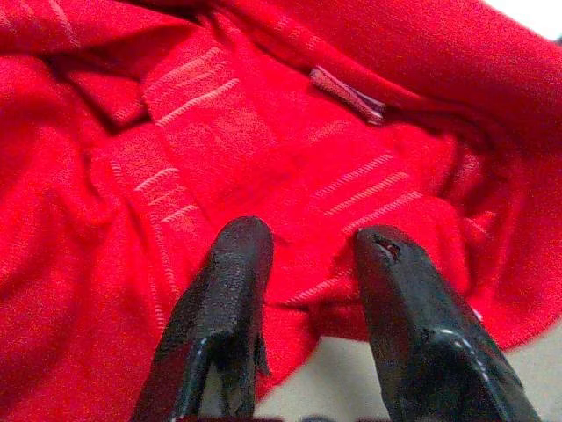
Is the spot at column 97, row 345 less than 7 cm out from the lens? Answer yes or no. no
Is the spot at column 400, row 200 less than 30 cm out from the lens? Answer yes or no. yes
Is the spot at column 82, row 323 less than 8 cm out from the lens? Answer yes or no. no
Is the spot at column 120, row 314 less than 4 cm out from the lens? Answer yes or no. no
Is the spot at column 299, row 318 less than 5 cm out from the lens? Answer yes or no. no
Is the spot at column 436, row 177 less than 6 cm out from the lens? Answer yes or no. no
